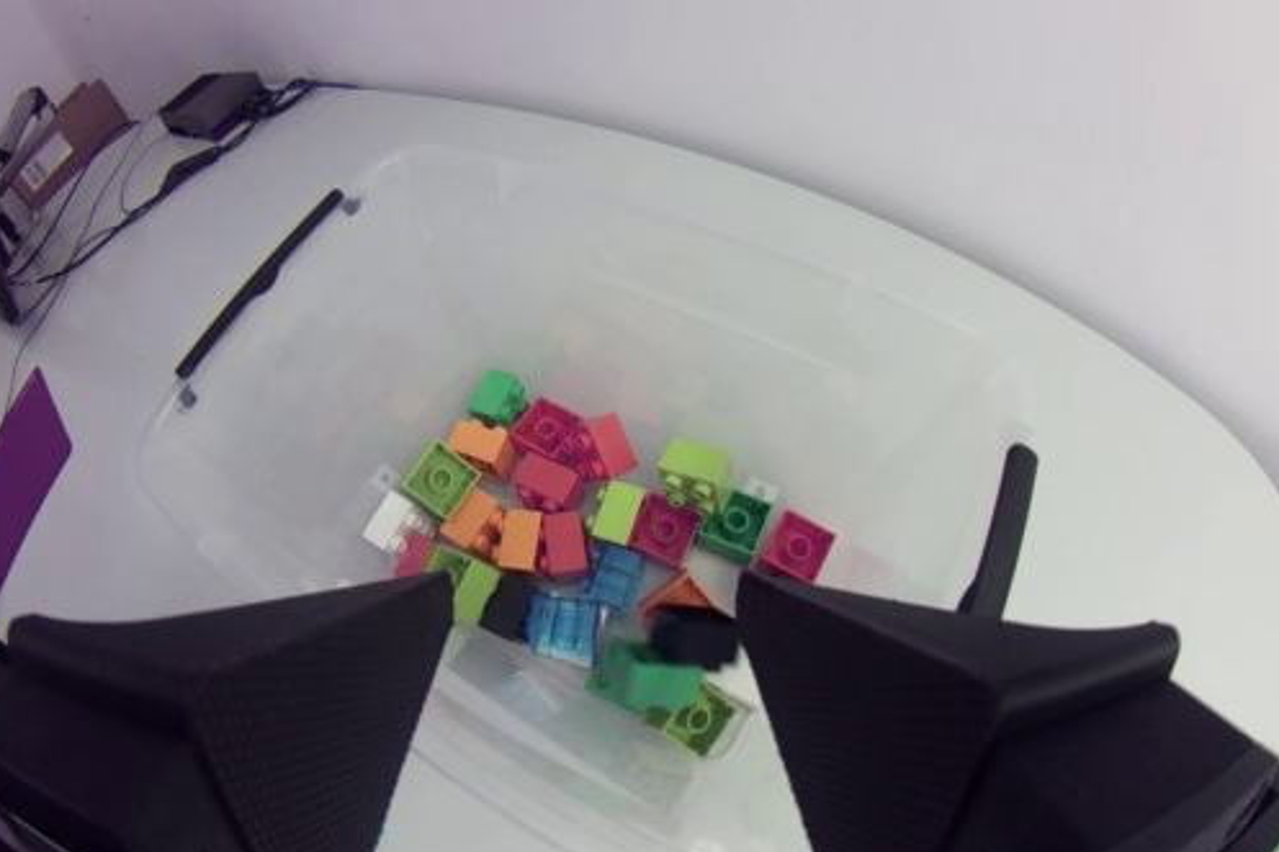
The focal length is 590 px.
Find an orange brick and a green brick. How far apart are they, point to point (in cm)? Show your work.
Orange brick: pixel (479, 441), depth ~ 32.4 cm
Green brick: pixel (438, 480), depth ~ 30.9 cm
Gap across the image ~ 2.9 cm
Depth gap = 32.4 - 30.9 = 1.5 cm
Distance = sqrt(gap across the image**2 + depth gap**2) = sqrt(2.9**2 + 1.5**2) = 3.3 cm
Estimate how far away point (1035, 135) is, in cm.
28.2
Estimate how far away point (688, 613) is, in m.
0.27
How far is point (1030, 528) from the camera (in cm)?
29.2
